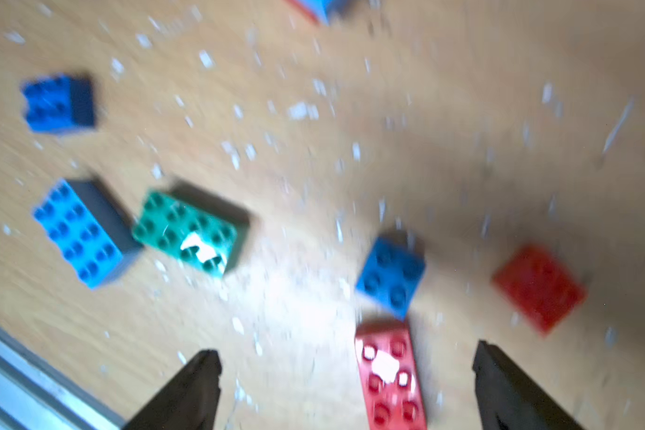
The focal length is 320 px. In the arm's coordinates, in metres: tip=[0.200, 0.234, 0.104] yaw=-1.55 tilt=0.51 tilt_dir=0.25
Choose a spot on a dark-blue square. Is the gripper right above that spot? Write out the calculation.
Dark-blue square: at (388, 280)
Going straight down, the gripper lands at: (360, 286)
Offset right in the picture ≈ 0.016 m
Offset up in the picture ≈ 0.003 m
Picture right, in the arm's axes = (cos(yaw), sin(yaw)) = (cos(-1.55), sin(-1.55)) = (0.021, -1.000)
Picture up, in the arm's axes = (-sin(yaw), cos(yaw)) = (1.000, 0.021)
Move = offset right × picture right + offset up × picture up = 0.016 × (0.021, -1.000) + 0.003 × (1.000, 0.021) = (0.003, -0.016) m
Target = tip + move = (0.200, 0.234) + (0.003, -0.016) = (0.203, 0.218) m
Distance to move = √(0.003² + (-0.016)²) = 0.016 m
Lined up (within 0.02 m)? 0.016 < 0.02, so yes
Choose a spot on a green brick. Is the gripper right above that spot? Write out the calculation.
Green brick: at (201, 239)
Going straight down, the gripper lands at: (360, 286)
Offset right in the picture ≈ -0.097 m
Offset up in the picture ≈ 0.022 m
Picture right, in the arm's axes = (cos(yaw), sin(yaw)) = (cos(-1.55), sin(-1.55)) = (0.021, -1.000)
Picture up, in the arm's axes = (-sin(yaw), cos(yaw)) = (1.000, 0.021)
Move = offset right × picture right + offset up × picture up = -0.097 × (0.021, -1.000) + 0.022 × (1.000, 0.021) = (0.020, 0.097) m
Target = tip + move = (0.200, 0.234) + (0.020, 0.097) = (0.220, 0.331) m
Distance to move = √(0.020² + 0.097²) = 0.099 m
Lined up (within 0.02 m)? 0.099 ≥ 0.02, so no
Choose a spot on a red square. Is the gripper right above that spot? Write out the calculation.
Red square: at (535, 280)
Going straight down, the gripper lands at: (360, 286)
Offset right in the picture ≈ 0.093 m
Offset up in the picture ≈ 0.006 m
Picture right, in the arm's axes = (cos(yaw), sin(yaw)) = (cos(-1.55), sin(-1.55)) = (0.021, -1.000)
Picture up, in the arm's axes = (-sin(yaw), cos(yaw)) = (1.000, 0.021)
Move = offset right × picture right + offset up × picture up = 0.093 × (0.021, -1.000) + 0.006 × (1.000, 0.021) = (0.008, -0.093) m
Target = tip + move = (0.200, 0.234) + (0.008, -0.093) = (0.208, 0.141) m
Distance to move = √(0.008² + (-0.093)²) = 0.093 m
Lined up (within 0.02 m)? 0.093 ≥ 0.02, so no
